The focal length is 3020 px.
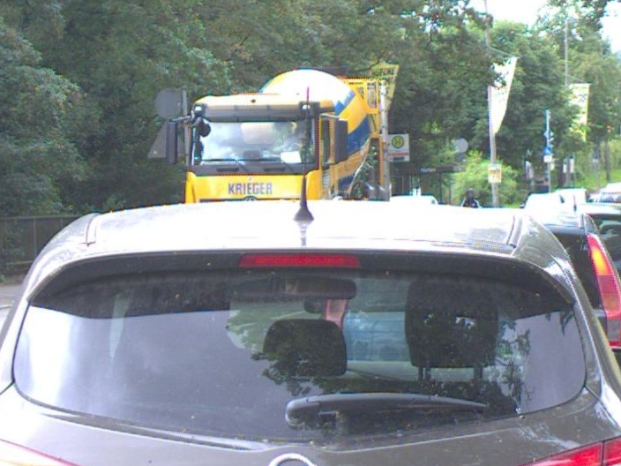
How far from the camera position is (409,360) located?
6136mm

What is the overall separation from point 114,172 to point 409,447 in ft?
196

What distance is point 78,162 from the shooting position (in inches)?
2471

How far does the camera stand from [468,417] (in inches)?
248

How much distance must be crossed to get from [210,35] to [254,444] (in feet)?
182

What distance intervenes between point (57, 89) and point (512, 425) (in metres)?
48.4

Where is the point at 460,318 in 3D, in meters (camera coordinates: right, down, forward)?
(0.31, 0.18, 6.31)

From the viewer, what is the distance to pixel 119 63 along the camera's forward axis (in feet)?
200

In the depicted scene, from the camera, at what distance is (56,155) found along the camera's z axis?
181 ft

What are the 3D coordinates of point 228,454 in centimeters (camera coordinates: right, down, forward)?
(-17, 44, 609)

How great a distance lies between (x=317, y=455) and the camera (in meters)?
6.11

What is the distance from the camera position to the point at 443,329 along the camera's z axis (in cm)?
638

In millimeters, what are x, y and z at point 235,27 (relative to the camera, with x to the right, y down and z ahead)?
(-1686, -4590, 68265)

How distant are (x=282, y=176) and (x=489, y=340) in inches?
1672

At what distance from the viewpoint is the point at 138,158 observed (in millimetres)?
68509

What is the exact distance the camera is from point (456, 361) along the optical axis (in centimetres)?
619
